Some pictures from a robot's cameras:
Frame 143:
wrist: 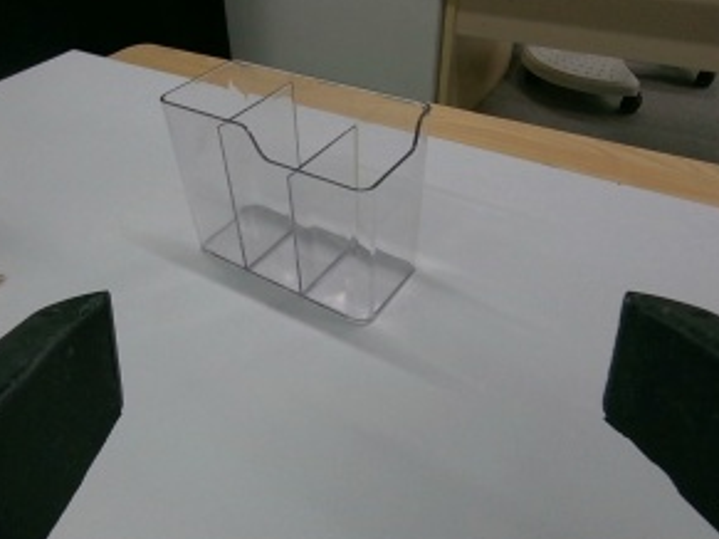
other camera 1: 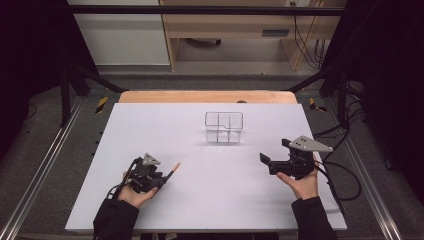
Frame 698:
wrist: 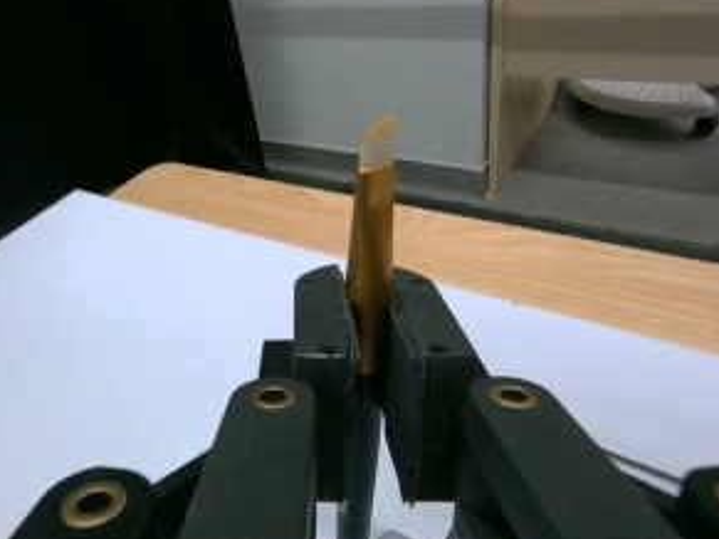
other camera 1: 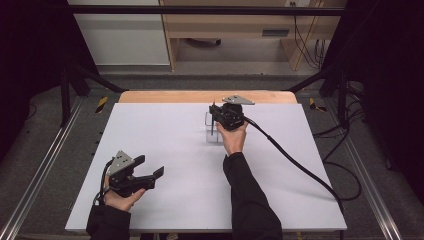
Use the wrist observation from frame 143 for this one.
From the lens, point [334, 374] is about 10.4 in away.
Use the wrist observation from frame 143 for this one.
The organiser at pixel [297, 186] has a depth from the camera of 9.8 in.
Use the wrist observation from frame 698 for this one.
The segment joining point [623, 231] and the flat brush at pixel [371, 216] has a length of 53.3 in.
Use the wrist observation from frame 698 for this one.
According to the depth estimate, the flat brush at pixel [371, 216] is 3.7 in from the camera.
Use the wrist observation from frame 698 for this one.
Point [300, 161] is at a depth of 66.1 in.
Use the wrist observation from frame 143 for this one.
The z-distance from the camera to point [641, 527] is 8.2 in.
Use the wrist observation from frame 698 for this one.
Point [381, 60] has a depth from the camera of 53.8 in.
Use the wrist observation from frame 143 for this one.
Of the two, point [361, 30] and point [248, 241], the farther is point [361, 30].
